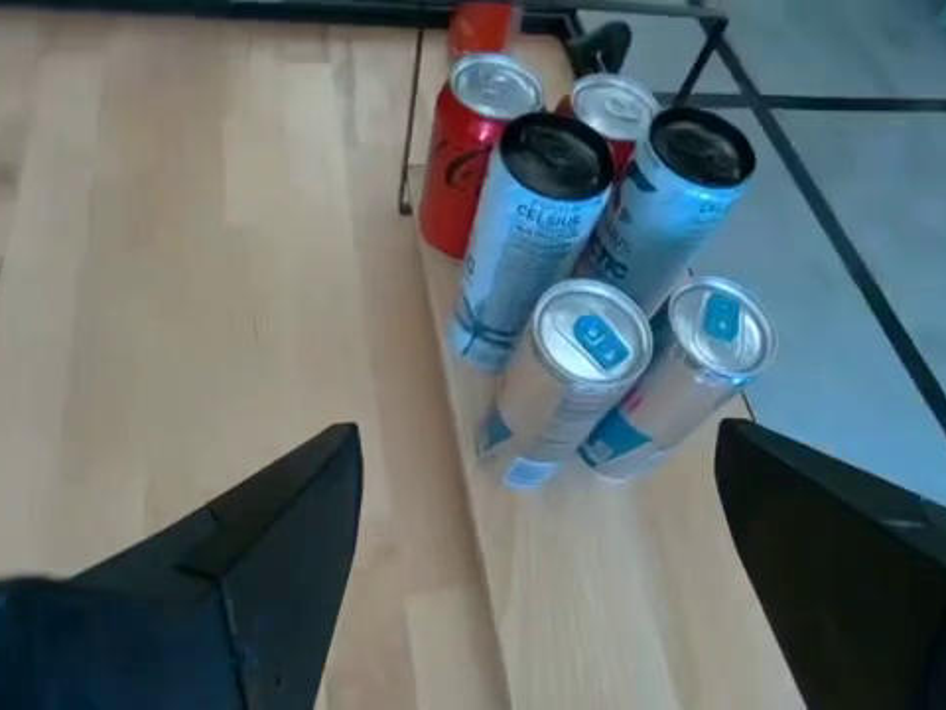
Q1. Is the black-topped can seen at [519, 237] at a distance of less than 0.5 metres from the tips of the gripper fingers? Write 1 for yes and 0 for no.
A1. 1

